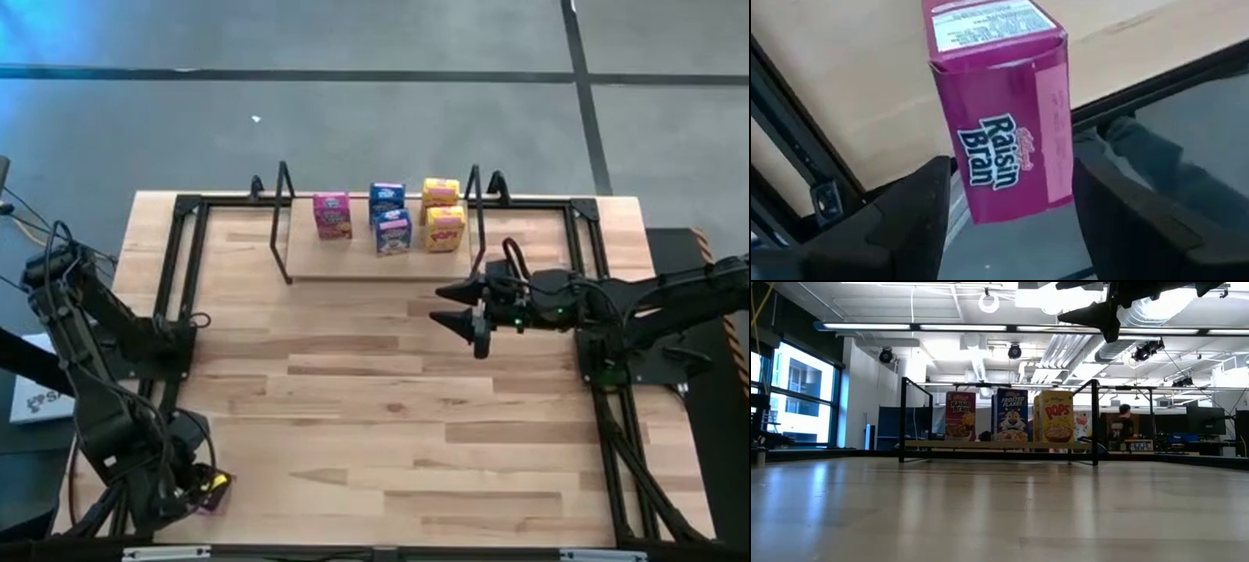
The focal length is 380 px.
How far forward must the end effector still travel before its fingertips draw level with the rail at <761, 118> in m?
Approximately 0.116 m.

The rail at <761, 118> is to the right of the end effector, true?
No.

